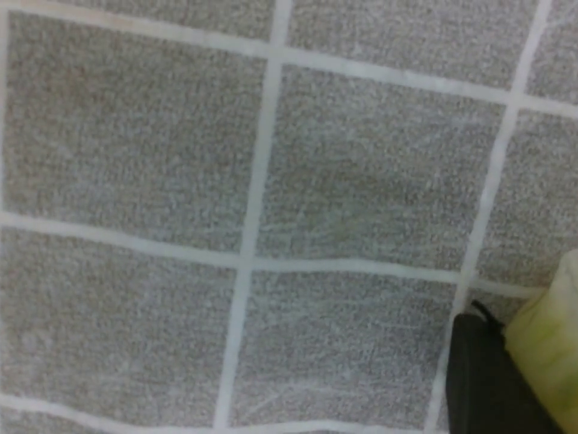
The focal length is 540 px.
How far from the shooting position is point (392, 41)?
102mm

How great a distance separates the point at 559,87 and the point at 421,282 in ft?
0.16

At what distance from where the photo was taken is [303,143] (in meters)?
0.11

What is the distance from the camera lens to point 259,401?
12.1 cm

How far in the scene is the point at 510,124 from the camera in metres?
0.11

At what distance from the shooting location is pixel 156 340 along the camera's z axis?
11.6 cm

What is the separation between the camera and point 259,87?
103 millimetres

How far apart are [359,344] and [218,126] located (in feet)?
0.18

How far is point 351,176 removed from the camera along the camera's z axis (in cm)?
10.9

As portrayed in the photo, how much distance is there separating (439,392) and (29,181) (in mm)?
97

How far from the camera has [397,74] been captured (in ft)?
0.34

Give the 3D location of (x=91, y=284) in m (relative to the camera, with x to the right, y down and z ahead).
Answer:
(-0.039, 0.014, 0.112)

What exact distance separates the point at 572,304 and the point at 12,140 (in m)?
0.11

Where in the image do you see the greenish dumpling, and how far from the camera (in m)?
(568, 356), 0.101 m

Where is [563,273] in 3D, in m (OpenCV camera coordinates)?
(0.058, 0.012, 0.112)
